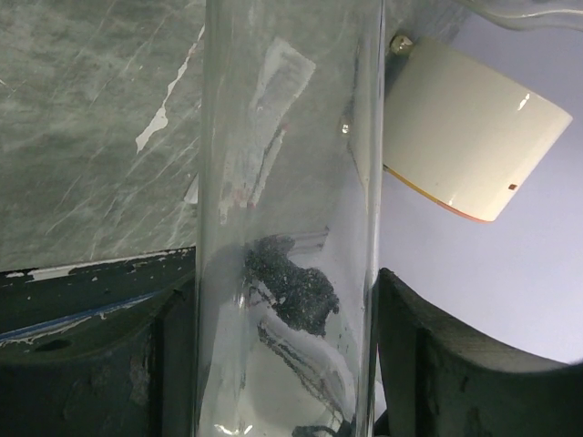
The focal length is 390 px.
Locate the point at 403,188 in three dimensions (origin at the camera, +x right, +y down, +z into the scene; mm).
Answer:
(246, -67, 851)

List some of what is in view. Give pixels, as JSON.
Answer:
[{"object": "glass", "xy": [291, 182]}]

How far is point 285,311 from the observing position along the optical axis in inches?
4.53

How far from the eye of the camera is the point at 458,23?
2.333 feet

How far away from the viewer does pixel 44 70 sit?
205 millimetres

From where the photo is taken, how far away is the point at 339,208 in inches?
4.71

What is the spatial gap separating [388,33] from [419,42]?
50mm

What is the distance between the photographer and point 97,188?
285mm

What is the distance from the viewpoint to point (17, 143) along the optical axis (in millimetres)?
219

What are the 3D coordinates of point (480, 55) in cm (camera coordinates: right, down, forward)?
(38.7, -33.2, 78.0)

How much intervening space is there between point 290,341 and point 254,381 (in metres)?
0.015

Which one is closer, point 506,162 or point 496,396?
point 496,396

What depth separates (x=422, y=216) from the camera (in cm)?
83.6

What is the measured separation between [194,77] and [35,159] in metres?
0.118

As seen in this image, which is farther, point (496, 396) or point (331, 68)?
point (331, 68)

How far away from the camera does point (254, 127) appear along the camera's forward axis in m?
0.120

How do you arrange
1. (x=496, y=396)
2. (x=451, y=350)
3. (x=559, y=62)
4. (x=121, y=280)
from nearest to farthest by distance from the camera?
1. (x=496, y=396)
2. (x=451, y=350)
3. (x=121, y=280)
4. (x=559, y=62)

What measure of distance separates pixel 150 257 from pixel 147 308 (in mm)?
314
